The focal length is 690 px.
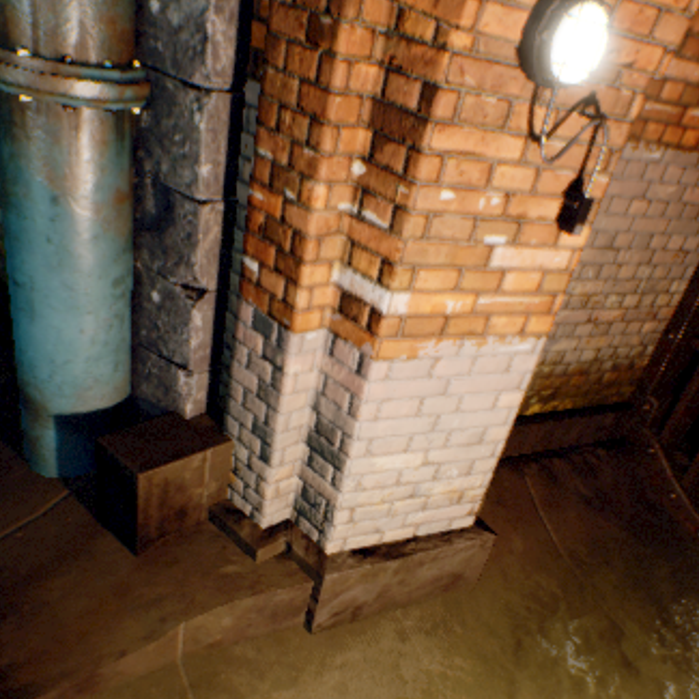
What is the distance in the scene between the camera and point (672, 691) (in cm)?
344

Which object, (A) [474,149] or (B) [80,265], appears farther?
(B) [80,265]

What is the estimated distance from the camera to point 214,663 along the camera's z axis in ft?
9.37

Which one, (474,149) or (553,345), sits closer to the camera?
(474,149)

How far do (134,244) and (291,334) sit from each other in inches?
35.9

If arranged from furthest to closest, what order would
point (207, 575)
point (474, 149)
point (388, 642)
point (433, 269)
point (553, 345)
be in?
point (553, 345) → point (388, 642) → point (207, 575) → point (433, 269) → point (474, 149)

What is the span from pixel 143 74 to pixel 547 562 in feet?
10.4

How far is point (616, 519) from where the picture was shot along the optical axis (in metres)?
4.37

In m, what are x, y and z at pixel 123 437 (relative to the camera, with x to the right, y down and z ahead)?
(-0.99, 0.41, 3.02)

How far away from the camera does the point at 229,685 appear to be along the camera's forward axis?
2.79 meters

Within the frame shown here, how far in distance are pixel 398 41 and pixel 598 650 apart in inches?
118

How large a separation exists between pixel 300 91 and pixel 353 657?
93.1 inches

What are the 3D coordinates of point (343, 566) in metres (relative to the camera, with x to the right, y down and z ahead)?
(-0.03, 1.00, 3.02)

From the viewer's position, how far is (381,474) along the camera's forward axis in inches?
117

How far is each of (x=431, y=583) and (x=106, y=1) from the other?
2767 millimetres

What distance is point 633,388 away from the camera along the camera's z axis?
4.87m

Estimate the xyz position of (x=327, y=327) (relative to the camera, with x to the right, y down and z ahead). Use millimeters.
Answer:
(-84, -60, 2816)

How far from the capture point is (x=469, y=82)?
7.55 feet

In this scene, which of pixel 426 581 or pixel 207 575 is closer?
pixel 207 575

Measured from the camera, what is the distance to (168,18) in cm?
271

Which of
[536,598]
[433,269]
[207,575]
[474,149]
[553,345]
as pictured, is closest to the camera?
[474,149]

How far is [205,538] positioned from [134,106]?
5.90 feet

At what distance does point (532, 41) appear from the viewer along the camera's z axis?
222 cm
